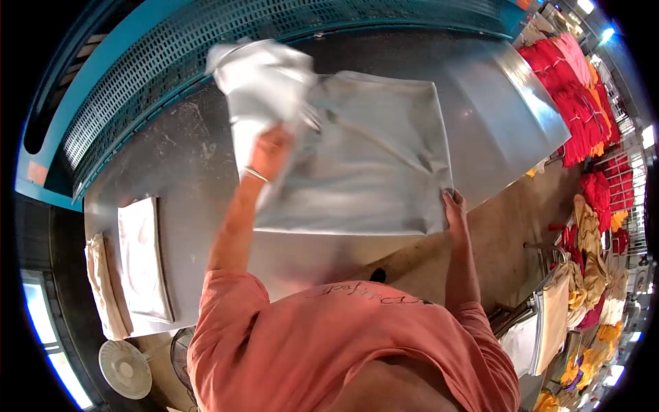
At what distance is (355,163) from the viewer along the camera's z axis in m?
0.554

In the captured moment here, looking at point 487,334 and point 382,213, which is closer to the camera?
point 487,334

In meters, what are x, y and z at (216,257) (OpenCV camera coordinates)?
(-0.194, 0.075, 0.293)

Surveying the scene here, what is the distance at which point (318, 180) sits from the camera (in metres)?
0.545

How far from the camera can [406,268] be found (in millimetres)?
1324

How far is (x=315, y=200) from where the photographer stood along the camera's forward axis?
529mm

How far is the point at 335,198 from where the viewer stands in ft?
1.744

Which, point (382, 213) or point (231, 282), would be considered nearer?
point (231, 282)

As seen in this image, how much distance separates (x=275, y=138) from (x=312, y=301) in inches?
10.19

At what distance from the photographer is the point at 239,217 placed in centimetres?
33.7

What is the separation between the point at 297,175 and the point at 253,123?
178 mm

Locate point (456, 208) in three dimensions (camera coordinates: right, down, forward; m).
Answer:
(0.292, -0.004, 0.467)

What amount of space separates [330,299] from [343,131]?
454 mm

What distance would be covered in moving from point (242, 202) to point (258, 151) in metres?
0.094

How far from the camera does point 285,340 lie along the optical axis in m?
0.179

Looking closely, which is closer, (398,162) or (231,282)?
(231,282)

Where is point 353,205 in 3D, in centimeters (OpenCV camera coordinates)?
(3.8, -1.1, 52.9)

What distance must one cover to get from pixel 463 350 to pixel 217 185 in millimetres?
664

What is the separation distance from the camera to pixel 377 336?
19.8 cm

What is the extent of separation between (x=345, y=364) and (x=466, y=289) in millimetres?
322

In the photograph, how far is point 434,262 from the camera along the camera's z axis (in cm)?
124.0
